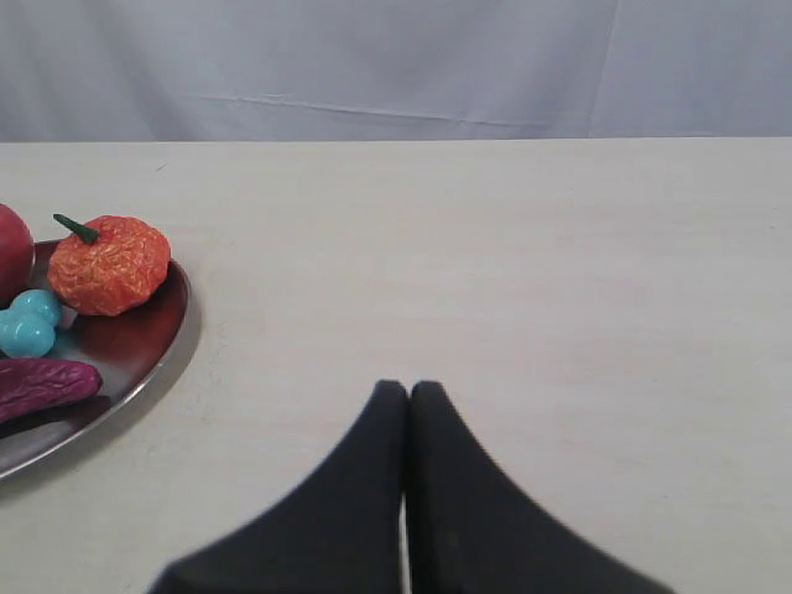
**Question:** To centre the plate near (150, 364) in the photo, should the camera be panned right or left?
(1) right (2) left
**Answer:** (2) left

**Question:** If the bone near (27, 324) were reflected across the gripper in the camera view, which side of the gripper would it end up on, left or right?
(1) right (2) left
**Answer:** (1) right

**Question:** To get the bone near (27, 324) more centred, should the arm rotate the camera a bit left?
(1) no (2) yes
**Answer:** (2) yes

